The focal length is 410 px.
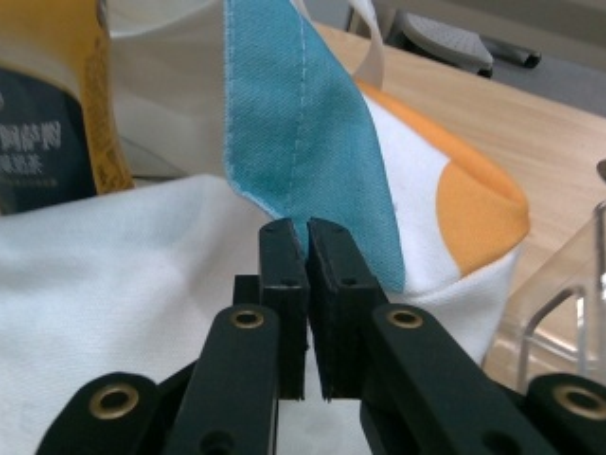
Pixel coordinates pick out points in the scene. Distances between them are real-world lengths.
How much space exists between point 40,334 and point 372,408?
4.32 inches

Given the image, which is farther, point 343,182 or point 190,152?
point 190,152

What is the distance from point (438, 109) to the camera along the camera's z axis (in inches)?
13.45

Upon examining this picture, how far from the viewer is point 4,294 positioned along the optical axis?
4.98 inches

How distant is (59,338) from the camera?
0.124 meters

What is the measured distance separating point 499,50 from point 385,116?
2008mm

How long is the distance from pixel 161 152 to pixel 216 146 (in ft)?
0.104

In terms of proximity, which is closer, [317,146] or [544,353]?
[317,146]

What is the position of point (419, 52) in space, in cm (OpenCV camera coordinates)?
(48.9, -74.4, 179.1)

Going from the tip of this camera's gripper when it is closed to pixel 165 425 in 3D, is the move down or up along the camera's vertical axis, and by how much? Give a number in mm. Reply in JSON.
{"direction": "down", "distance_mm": 21}

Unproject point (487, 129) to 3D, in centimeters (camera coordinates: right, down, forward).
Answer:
(14.1, -7.5, 33.1)

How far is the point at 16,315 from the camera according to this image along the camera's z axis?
0.413ft

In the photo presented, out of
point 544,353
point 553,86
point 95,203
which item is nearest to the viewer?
point 95,203

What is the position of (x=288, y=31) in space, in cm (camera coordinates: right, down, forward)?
(-0.4, -5.9, 12.3)

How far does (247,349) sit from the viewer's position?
0.061 meters

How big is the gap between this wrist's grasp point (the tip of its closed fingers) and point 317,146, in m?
0.036

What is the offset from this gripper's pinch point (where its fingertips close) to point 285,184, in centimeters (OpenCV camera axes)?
(-0.3, -1.8, 0.4)

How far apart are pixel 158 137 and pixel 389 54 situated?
25.9 centimetres

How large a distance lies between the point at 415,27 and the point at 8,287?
1.829m

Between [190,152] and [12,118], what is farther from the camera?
[190,152]

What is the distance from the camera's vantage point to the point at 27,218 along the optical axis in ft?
0.427

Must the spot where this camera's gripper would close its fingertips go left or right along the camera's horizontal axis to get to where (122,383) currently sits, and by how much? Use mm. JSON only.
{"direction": "left", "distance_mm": 24}

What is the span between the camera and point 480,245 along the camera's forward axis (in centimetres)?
13.5

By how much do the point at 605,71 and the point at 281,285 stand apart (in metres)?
1.446

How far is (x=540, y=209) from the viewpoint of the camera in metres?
0.277

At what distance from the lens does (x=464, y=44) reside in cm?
165.2

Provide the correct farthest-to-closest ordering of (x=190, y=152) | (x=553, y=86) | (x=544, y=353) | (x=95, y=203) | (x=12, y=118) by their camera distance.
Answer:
1. (x=553, y=86)
2. (x=190, y=152)
3. (x=544, y=353)
4. (x=95, y=203)
5. (x=12, y=118)
